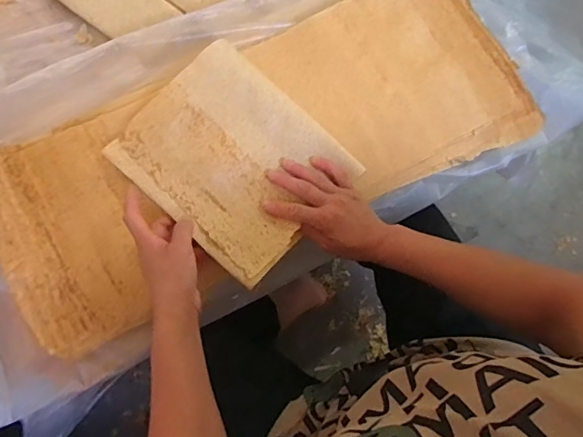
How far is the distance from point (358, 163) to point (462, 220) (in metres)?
0.66

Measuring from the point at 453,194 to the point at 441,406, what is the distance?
90.4 cm

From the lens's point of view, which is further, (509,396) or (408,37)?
(408,37)

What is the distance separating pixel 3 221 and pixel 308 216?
1.224ft

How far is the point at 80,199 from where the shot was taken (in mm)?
601

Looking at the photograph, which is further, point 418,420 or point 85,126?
point 85,126

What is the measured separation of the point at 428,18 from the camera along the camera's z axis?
68.0cm

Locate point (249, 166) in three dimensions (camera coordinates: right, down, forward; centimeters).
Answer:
(-5.4, -6.9, 60.9)

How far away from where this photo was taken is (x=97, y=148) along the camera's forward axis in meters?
0.62

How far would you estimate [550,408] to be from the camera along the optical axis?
0.28 m

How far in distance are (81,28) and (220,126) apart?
1.184 ft

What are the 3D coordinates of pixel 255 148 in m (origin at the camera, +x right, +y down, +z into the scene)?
(-0.047, -0.093, 0.612)

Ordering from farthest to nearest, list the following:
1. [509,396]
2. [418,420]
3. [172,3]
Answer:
[172,3]
[418,420]
[509,396]

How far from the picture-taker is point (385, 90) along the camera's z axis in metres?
0.64

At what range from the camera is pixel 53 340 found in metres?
0.58

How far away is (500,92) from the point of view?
67.6cm

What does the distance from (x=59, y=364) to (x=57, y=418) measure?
0.376ft

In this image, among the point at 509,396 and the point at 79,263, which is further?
the point at 79,263

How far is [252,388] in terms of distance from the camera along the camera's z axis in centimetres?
84.9

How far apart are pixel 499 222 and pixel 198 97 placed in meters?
0.86

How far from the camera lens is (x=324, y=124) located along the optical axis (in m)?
0.63

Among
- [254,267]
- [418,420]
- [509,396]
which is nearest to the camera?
[509,396]

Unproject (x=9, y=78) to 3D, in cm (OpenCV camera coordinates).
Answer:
(-45.0, -22.6, 76.2)
